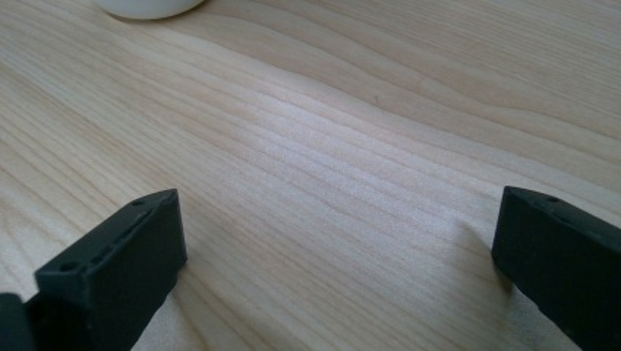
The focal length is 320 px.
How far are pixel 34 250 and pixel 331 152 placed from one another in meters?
0.101

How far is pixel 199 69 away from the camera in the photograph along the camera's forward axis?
13.2 centimetres

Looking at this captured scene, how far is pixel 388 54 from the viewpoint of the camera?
0.135 meters

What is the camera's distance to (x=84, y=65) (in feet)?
0.437

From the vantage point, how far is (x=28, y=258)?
98 millimetres

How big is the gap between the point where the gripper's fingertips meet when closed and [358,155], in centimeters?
1.6

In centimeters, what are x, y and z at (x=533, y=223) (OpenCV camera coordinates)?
(5.0, 1.1, 7.1)

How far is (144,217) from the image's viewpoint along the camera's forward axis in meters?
0.068

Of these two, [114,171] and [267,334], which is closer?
[267,334]

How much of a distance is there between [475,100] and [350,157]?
0.185 feet

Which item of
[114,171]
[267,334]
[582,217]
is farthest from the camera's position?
[114,171]

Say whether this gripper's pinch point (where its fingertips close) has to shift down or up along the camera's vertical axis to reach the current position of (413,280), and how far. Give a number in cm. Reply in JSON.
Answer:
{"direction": "down", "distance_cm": 2.5}

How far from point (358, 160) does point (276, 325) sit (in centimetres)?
5.9

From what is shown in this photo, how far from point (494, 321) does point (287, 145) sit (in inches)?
3.29

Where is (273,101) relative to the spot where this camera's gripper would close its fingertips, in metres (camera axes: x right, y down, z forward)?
(-0.023, -0.035, 0.012)

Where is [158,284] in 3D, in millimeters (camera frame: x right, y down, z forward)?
(-34, 25, 71)

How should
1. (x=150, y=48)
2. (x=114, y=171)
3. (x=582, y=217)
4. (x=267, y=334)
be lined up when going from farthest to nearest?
(x=150, y=48) > (x=114, y=171) > (x=267, y=334) > (x=582, y=217)

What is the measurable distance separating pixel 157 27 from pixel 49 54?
46 mm

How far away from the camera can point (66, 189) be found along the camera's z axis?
10.8 centimetres

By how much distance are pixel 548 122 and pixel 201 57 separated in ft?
0.460

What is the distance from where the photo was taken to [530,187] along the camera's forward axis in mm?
107

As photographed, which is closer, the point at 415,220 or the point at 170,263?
the point at 170,263

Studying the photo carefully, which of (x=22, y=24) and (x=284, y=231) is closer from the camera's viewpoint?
(x=284, y=231)

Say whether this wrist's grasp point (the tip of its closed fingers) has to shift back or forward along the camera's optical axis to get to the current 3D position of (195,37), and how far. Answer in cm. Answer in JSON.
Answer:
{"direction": "forward", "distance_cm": 2.8}

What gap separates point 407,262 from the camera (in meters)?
0.097

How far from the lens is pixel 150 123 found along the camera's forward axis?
0.393 feet

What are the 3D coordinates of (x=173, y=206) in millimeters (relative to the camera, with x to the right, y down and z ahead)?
(-33, 8, 77)
